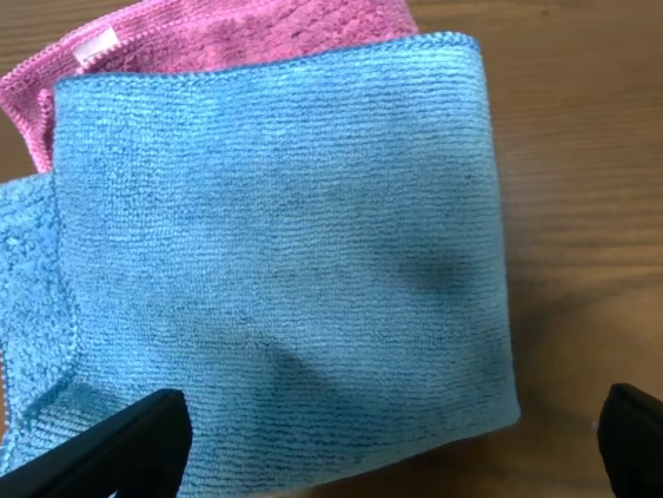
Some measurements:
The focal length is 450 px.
left or right the blue cloth at pixel [246, 260]:
left
fingertips to the blue cloth at pixel [246, 260] along approach axis (centimeters):
4.9
